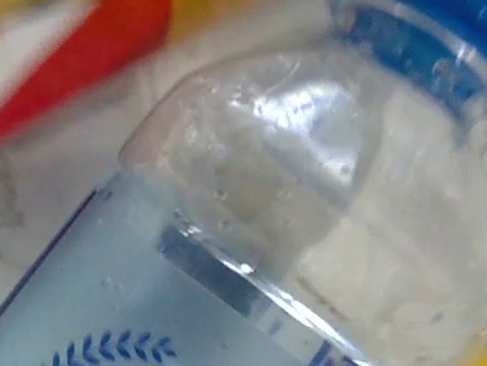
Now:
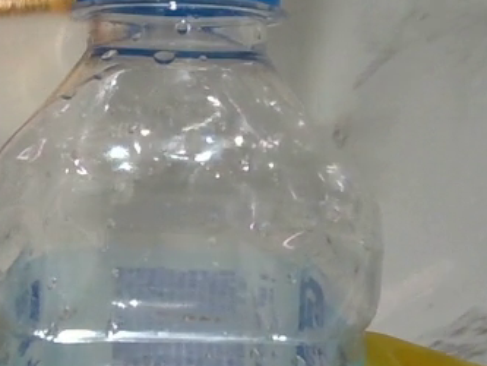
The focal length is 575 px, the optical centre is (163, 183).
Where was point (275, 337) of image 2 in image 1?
moved
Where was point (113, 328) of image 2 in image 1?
moved
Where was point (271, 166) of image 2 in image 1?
moved
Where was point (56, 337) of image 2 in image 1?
moved
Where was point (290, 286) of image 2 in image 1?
moved
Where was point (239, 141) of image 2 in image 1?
moved
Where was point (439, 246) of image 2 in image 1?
out of view
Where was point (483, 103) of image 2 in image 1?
out of view
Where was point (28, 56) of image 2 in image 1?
out of view
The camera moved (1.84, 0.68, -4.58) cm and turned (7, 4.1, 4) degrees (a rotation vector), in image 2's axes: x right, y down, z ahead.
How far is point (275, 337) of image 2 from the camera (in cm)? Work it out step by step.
Same point in image 1: it moved, so can't triangulate
Depth ≈ 7.3 cm
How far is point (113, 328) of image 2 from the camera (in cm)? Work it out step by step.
Same point in image 1: it moved, so can't triangulate
Depth ≈ 7.3 cm
